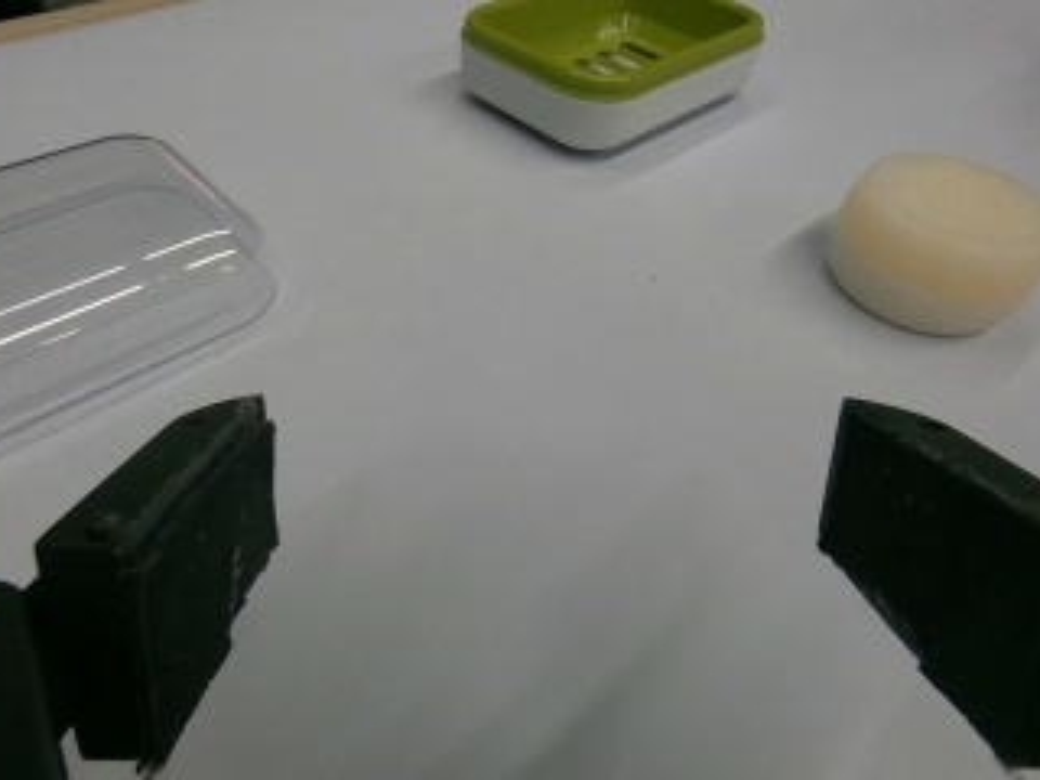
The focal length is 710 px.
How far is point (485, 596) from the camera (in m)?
0.172
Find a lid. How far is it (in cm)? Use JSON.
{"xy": [8, 300], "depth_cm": 22.5}
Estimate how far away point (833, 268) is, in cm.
25.2
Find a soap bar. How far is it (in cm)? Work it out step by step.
Location: (947, 245)
Endpoints: (847, 198), (1033, 291)
Span in the image = sqrt((1033 - 847)**2 + (291 - 198)**2) = 208 px
Physical span ~ 6.4 cm
Depth = focal length * physical span / span in the image = 710 * 6.4 / 208 = 21.8 cm
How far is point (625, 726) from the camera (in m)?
0.154
